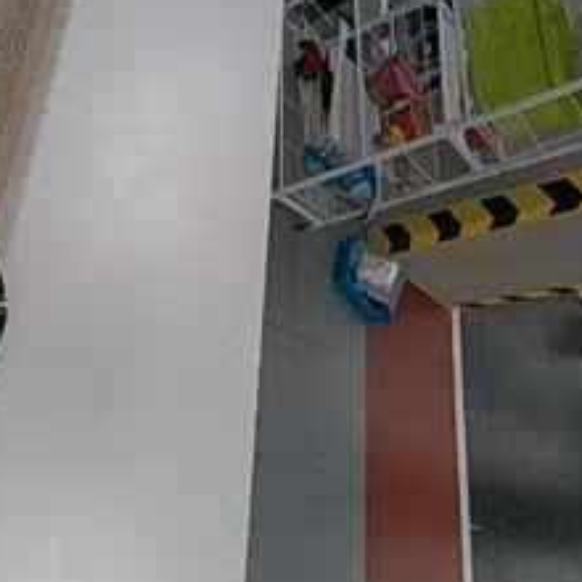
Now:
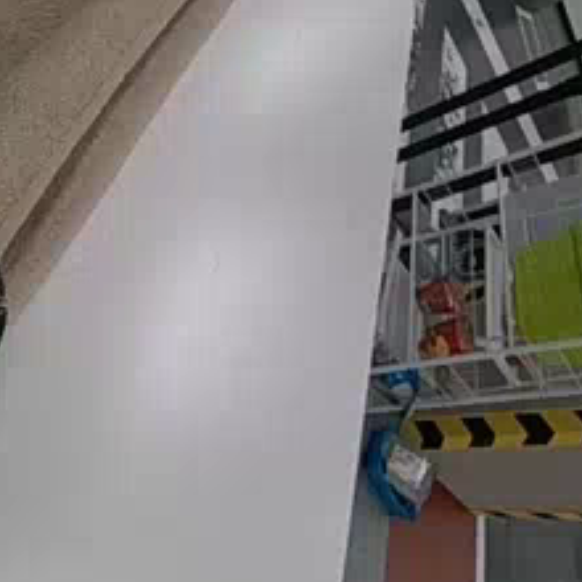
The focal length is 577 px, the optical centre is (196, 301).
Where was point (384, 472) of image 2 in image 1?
[355, 281]
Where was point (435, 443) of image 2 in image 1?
[403, 245]
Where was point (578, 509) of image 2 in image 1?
[546, 285]
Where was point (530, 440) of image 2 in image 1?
[495, 224]
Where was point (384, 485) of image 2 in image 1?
[357, 293]
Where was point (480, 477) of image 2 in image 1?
[449, 271]
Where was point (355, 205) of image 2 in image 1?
out of view
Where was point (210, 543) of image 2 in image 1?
[58, 304]
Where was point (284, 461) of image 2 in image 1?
[162, 207]
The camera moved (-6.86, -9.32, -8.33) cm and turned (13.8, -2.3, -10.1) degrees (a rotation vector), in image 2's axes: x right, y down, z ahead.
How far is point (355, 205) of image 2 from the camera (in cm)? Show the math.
Same point in image 1: out of view, so can't triangulate
Depth ~ 60.5 cm
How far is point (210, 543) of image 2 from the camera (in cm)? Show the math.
Same point in image 1: (58, 304)
Lens distortion: small
Without the rotation = (58, 304) rotated by (-13.8, 2.3, 10.1) degrees = (68, 421)
Parallax in x = 68 - 210 = -142 px
Pixels from centre = 68 - 196 = -128 px
Depth = (focal length * move right - pixels from centre * move ahead) / parallax = (577 * (-6.86) - (-128) * (-8.33)) / (-142) = (-3958.22 - 1066.24) / (-142) = -5024.46 / (-142) = 35.4 cm
